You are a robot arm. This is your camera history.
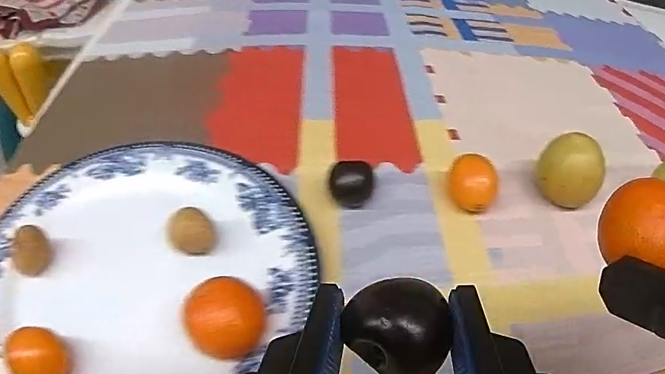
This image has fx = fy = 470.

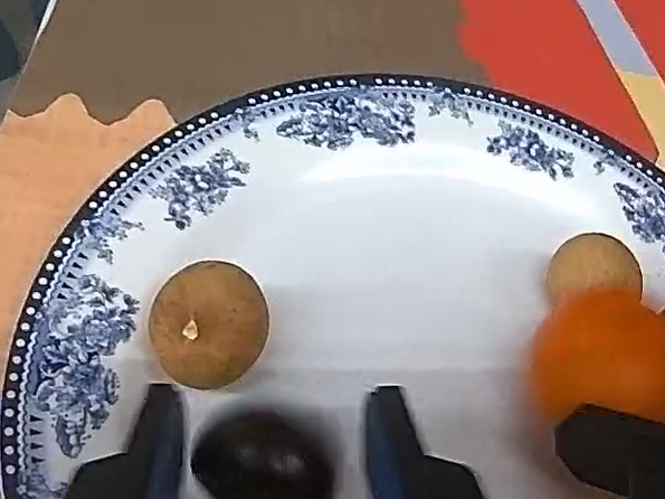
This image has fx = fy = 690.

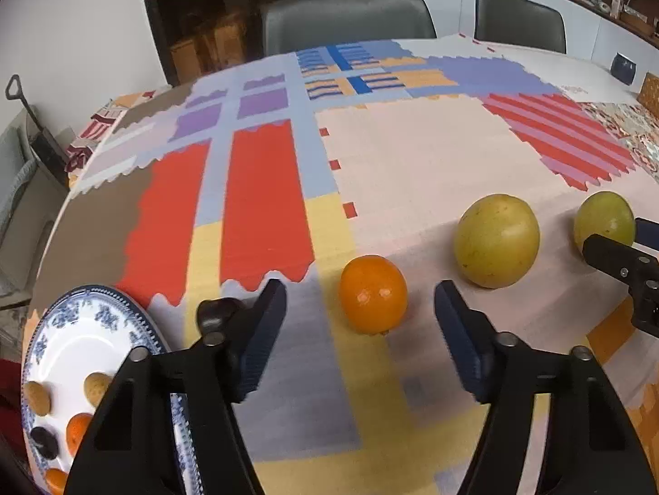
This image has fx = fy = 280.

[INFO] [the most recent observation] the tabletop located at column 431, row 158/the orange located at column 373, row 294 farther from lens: The tabletop
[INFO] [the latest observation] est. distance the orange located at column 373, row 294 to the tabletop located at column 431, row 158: 140 mm
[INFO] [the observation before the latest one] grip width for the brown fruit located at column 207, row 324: 26 mm
